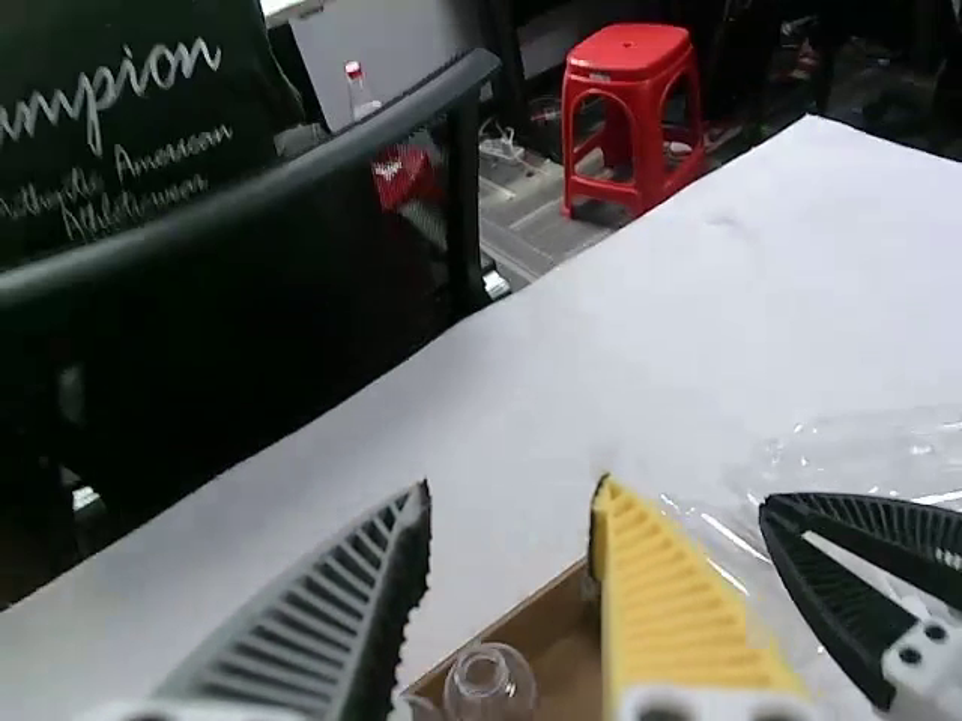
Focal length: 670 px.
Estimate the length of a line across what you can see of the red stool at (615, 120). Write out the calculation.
Physical span: about 38.3 cm
Edges: (561, 120), (702, 120)
Apparent span = 702 - 561 = 141 px
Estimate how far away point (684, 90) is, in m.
1.807
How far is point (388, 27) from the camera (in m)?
1.977
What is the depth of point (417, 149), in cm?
53.1
